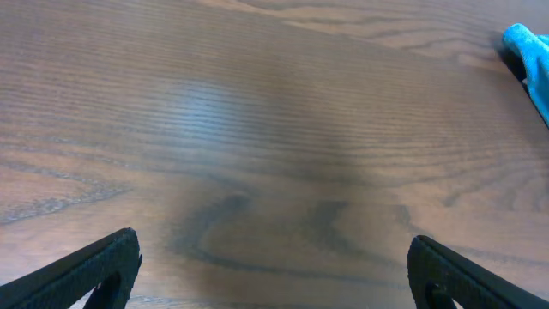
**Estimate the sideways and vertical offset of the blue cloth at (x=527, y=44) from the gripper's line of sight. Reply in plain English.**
302 mm to the right and 53 mm up to line up with the blue cloth.

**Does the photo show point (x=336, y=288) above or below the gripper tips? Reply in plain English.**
In the photo, point (x=336, y=288) is below the gripper tips.

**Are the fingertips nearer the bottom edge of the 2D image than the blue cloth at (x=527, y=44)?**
Yes.

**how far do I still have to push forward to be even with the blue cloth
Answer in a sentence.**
I'd say 284 mm.

